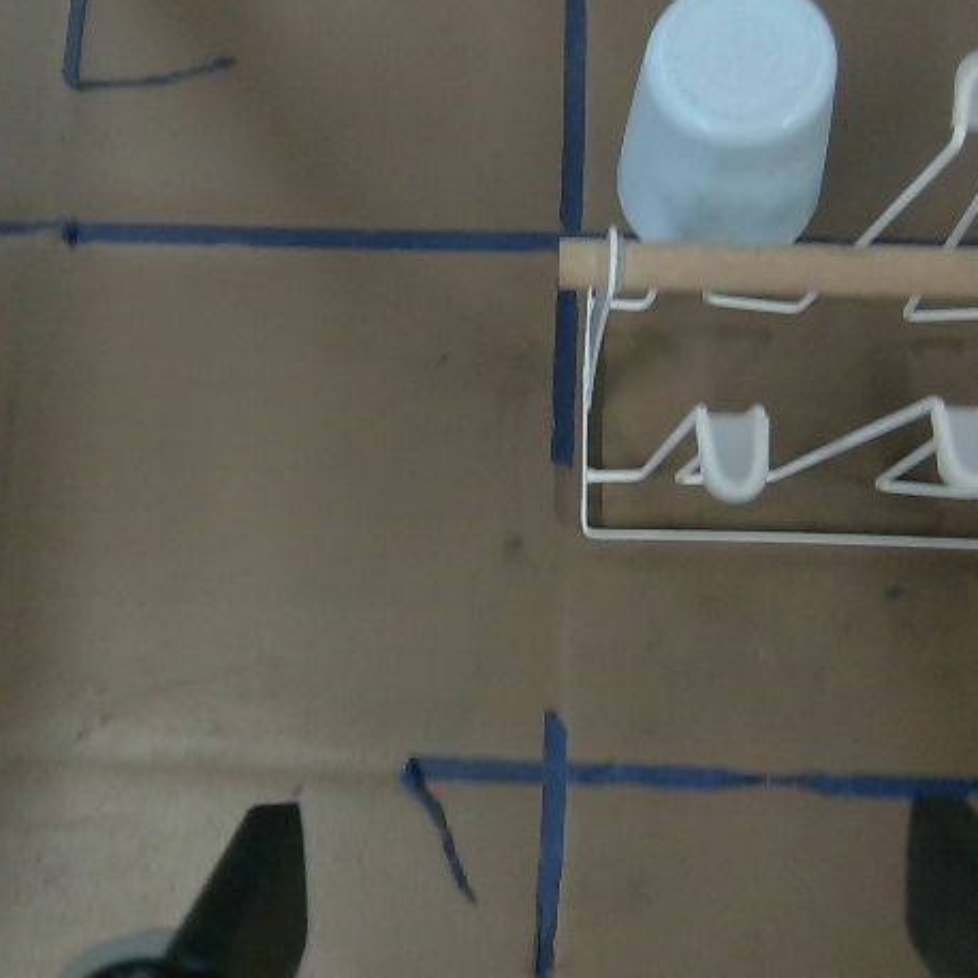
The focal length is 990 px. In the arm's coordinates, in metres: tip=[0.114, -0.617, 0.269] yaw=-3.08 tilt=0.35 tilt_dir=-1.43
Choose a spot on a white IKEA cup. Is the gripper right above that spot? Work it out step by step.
White IKEA cup: at (729, 122)
Going straight down, the gripper lands at: (580, 753)
Error right in the image ≈ 0.049 m
Error up in the image ≈ 0.191 m
Image right, in the arm's axes = (cos(yaw), sin(yaw)) = (cos(-3.08), sin(-3.08)) = (-0.998, -0.062)
Image up, in the arm's axes = (-sin(yaw), cos(yaw)) = (0.062, -0.998)
Move = error right · image right + error up · image up = 0.049 · (-0.998, -0.062) + 0.191 · (0.062, -0.998) = (-0.037, -0.194) m
Target = tip + move = (0.114, -0.617) + (-0.037, -0.194) = (0.077, -0.811) m
Length of the move = √((-0.037)² + (-0.194)²) = 0.197 m
Lined up (within 0.02 m)? 0.197 ≥ 0.02, so no
